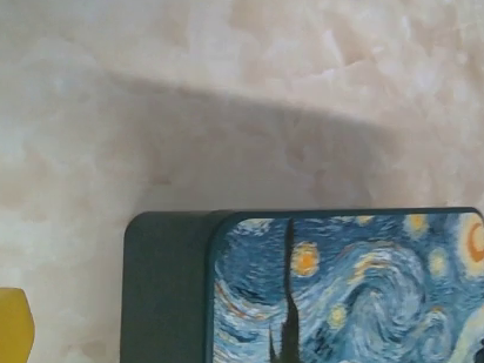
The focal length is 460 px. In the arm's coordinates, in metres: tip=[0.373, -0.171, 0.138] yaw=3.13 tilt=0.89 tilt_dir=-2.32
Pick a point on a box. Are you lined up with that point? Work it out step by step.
Box: at (348, 320)
Spot straight below the gripper: (69, 265)
Gap right in the picture ~ 0.080 m
Gap up in the picture ~ -0.018 m
Picture right, in the arm's axes = (cos(yaw), sin(yaw)) = (cos(3.13), sin(3.13)) = (-1.000, 0.012)
Picture up, in the arm's axes = (-sin(yaw), cos(yaw)) = (-0.012, -1.000)
Move = gap right * picture right + gap up * picture up = 0.080 * (-1.000, 0.012) + (-0.018) * (-0.012, -1.000) = (-0.080, 0.019) m
New position = tip + move = (0.373, -0.171) + (-0.080, 0.019) = (0.293, -0.152) m
Distance to move = sqrt((-0.080)**2 + 0.019**2) = 0.082 m
Lined up (within 0.02 m)? 0.082 >= 0.02, so no
